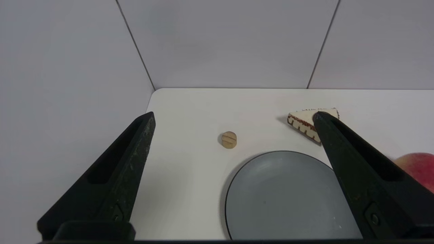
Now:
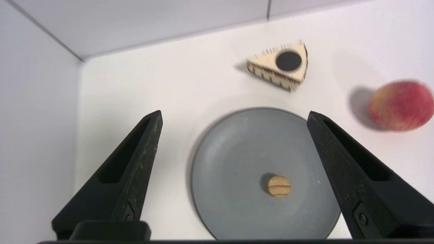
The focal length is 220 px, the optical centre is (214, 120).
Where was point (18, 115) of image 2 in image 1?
[108, 112]
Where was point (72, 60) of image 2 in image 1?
[149, 86]
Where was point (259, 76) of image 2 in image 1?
[296, 128]
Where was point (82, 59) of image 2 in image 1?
[155, 89]
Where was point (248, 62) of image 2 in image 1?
[289, 115]
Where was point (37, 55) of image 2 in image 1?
[131, 75]
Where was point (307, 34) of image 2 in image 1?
[339, 106]
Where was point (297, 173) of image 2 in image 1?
[320, 215]
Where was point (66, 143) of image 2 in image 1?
hidden
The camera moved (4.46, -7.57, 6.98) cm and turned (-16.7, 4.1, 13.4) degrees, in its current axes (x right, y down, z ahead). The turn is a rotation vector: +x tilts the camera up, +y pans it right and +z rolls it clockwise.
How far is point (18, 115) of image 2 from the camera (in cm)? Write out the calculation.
Match in image 1: (108, 112)
Lens distortion: small
Corrected for the turn = (108, 112) rotated by (16.7, -4.1, -13.4) degrees = (77, 74)
Disparity in x = 77 - 18 = 59 px
Pixels from centre = 77 - 214 = -137 px
Depth = (focal length * move right - pixels from centre * move ahead) / disparity = (220 * 4.46 - (-137) * 6.98) / 59 = (981.2 - (-956.26)) / 59 = 1937.46 / 59 = 32.8 cm
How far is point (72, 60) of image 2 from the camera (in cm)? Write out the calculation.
Match in image 1: (149, 86)
Lens distortion: small
Corrected for the turn = (149, 86) rotated by (16.7, -4.1, -13.4) degrees = (110, 34)
Disparity in x = 110 - 72 = 38 px
Pixels from centre = 110 - 214 = -104 px
Depth = (focal length * move right - pixels from centre * move ahead) / disparity = (220 * 4.46 - (-104) * 6.98) / 38 = (981.2 - (-725.92)) / 38 = 1707.12 / 38 = 44.9 cm
